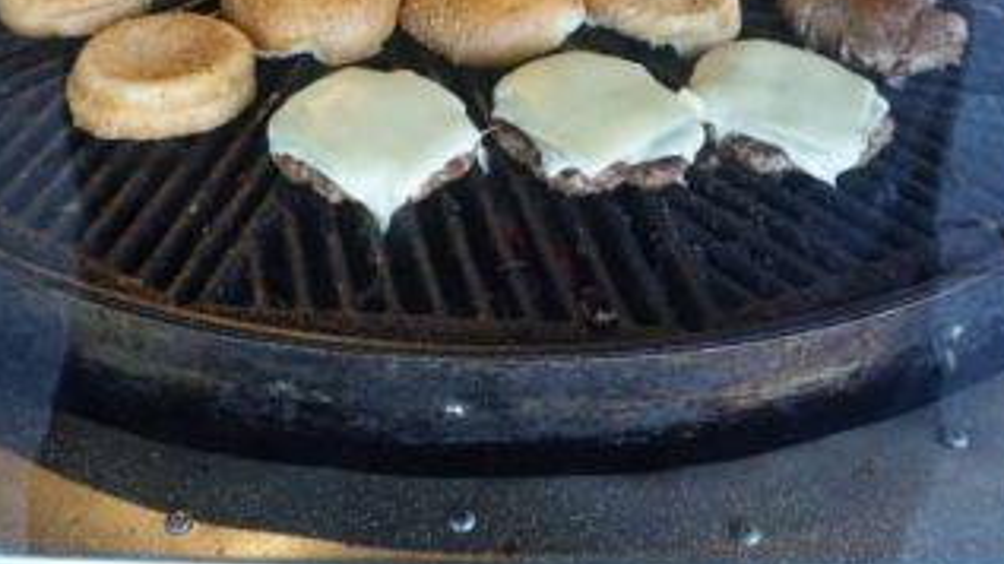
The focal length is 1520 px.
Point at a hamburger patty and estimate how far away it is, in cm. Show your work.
Pixel: (593, 182)
Endpoints: (498, 144), (679, 182)
Size in the image = √((679 - 498)² + (182 - 144)²) = 185 px
True size ≈ 10.1 cm
Distance from the camera = focal length · true size / size in the image = 1520 · 10.1 / 185 = 83.0 cm
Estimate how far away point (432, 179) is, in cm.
83.1
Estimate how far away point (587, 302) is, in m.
0.759
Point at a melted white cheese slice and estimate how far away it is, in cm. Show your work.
Pixel: (375, 134)
Endpoints: (267, 128), (476, 141)
Size in the image = √((476 - 267)² + (141 - 128)²) = 209 px
True size ≈ 11.6 cm
Distance from the camera = focal length · true size / size in the image = 1520 · 11.6 / 209 = 84.4 cm
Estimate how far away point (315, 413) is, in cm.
73.8
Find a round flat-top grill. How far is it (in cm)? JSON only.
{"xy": [495, 242], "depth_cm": 80.3}
